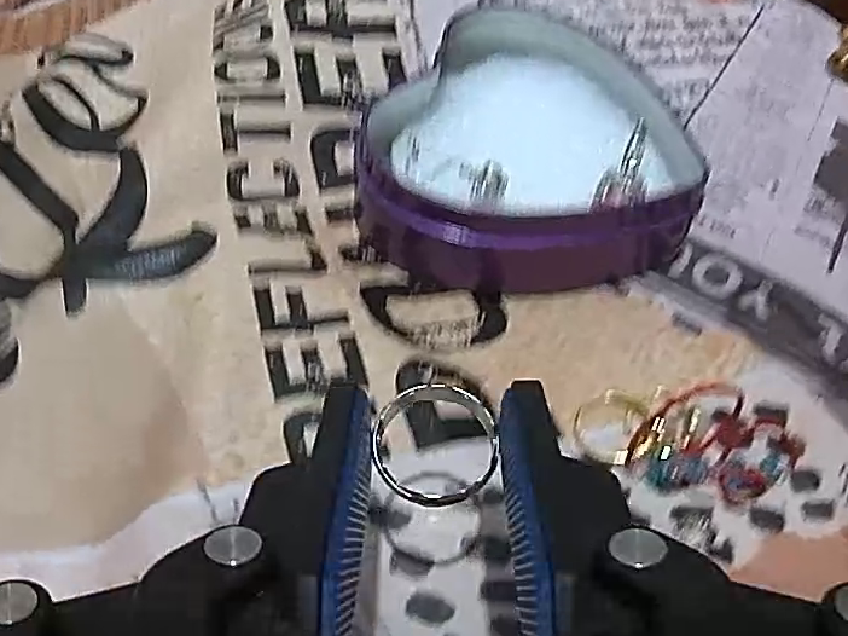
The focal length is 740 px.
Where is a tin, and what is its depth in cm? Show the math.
Location: (523, 240)
Endpoints: (356, 150), (700, 150)
Size in the image = 700 − 356 = 344 px
Actual size ≈ 10.0 cm
Depth = focal length × actual size ÷ size in the image = 740 × 10.0 ÷ 344 = 21.5 cm
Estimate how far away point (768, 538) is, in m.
0.158
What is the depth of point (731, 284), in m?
0.215
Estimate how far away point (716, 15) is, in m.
0.320
